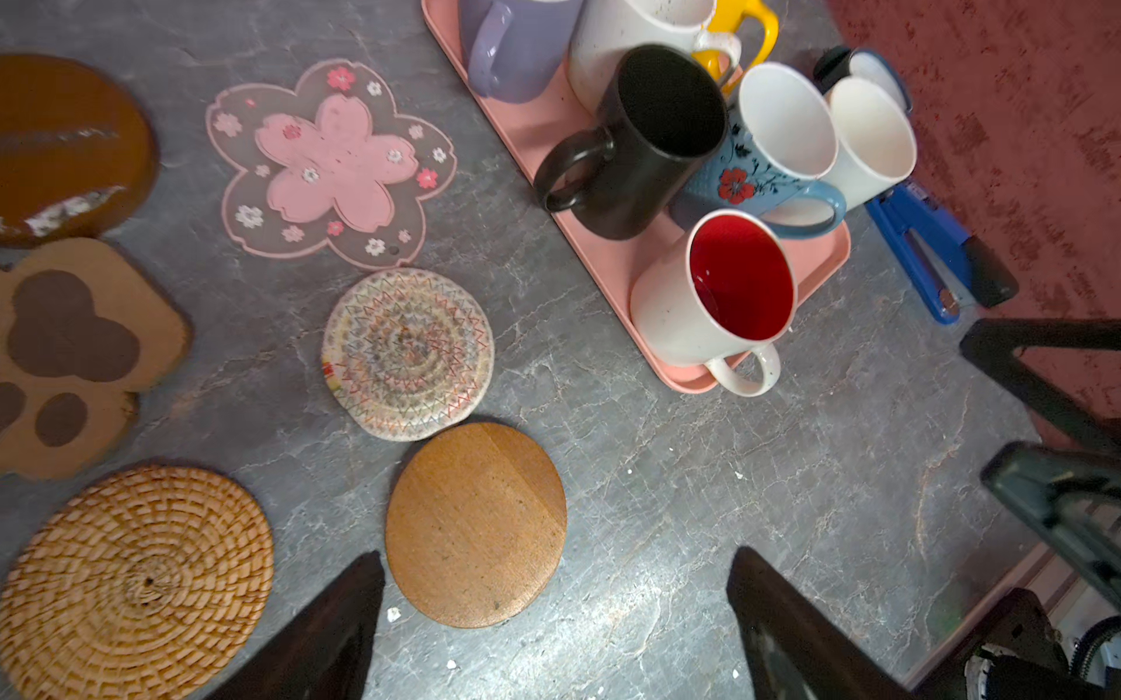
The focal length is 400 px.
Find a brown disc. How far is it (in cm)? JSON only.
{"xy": [87, 139], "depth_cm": 22.5}
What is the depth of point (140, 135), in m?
0.234
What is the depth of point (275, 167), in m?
0.261
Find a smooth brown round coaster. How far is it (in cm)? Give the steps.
Location: (476, 523)
Edge pixels: (389, 504), (562, 547)
Span in pixels = sqrt((562 - 389)^2 + (547 - 504)^2) = 178 px
True span: about 10.8 cm
Distance = focal length * true span / span in pixels = 400 * 10.8 / 178 = 24.3 cm
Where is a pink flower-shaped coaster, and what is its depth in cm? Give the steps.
Location: (340, 164)
Edge pixels: (317, 64), (351, 262)
Span in pixels = sqrt((351 - 317)^2 + (262 - 64)^2) = 201 px
True span: about 14.5 cm
Distance = focal length * true span / span in pixels = 400 * 14.5 / 201 = 28.9 cm
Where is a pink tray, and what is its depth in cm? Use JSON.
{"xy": [531, 125], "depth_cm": 32.6}
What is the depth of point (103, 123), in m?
0.229
